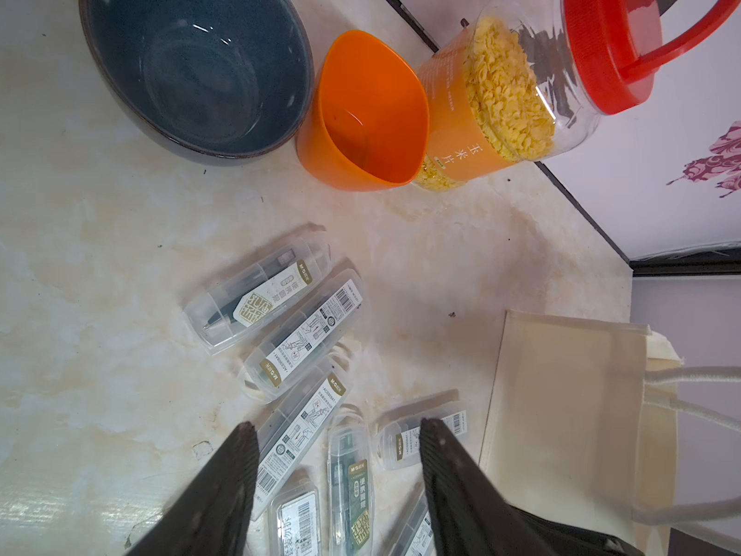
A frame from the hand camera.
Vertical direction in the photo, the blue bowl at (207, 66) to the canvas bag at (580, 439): down.
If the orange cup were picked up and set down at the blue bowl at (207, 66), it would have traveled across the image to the left.
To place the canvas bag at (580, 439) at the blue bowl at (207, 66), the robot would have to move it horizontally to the left in the image.
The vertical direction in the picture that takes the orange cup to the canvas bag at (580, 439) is down.
